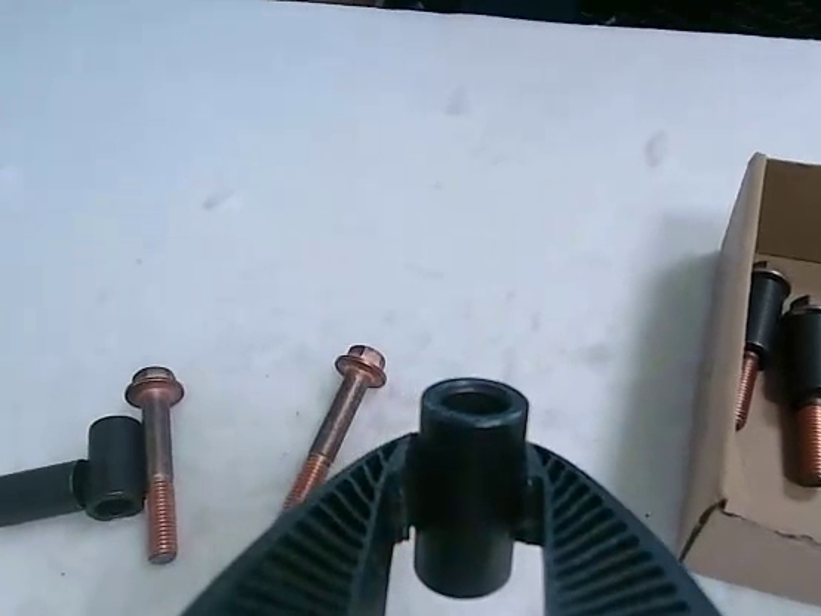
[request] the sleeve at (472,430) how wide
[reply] 2.1 cm
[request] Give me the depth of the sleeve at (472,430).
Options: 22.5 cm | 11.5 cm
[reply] 11.5 cm
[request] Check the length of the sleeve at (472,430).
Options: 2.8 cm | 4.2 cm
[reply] 4.2 cm
